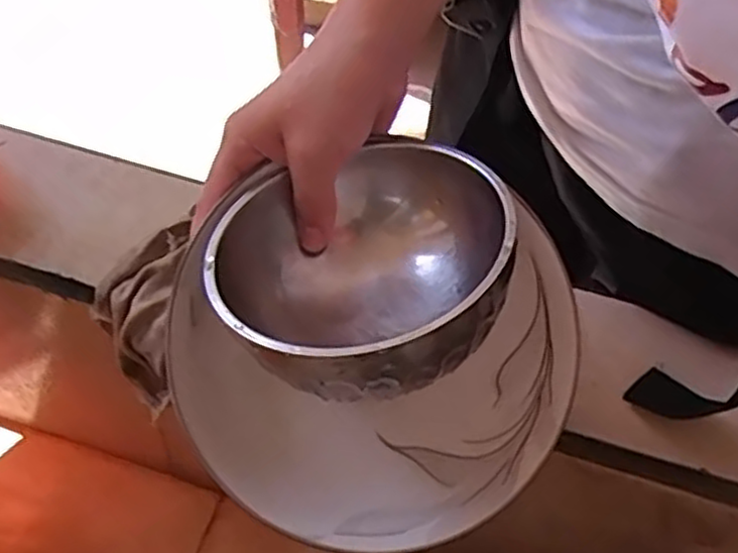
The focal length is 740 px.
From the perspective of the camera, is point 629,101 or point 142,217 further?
point 142,217

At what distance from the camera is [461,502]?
0.373m

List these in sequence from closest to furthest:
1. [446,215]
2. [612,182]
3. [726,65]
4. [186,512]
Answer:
[726,65] < [446,215] < [612,182] < [186,512]

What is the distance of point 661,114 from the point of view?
0.344m

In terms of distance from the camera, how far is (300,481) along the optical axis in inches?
14.43

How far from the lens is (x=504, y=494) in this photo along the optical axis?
14.53 inches

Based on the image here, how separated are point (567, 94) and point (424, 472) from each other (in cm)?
20.7

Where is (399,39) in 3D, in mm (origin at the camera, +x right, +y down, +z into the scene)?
(15, -115, 363)

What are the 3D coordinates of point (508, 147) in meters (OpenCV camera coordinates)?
(0.093, -0.085, 0.494)

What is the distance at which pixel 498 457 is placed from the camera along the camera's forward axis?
1.263 feet

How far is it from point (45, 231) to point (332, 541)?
26.5cm

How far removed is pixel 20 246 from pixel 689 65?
0.384 m

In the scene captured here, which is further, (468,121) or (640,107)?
(468,121)

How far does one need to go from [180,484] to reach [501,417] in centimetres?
34.6

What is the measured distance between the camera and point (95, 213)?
47.7 centimetres

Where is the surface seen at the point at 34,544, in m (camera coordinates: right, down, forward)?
(-0.273, 0.218, 0.608)

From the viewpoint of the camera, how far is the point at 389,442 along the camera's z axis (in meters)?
0.392

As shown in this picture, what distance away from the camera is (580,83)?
14.53 inches

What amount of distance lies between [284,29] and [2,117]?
3.823 ft

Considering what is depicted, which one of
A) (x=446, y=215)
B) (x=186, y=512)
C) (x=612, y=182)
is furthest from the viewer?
(x=186, y=512)

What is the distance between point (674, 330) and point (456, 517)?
0.587 ft

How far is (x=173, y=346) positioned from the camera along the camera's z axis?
13.99 inches

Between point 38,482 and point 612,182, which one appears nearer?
point 612,182
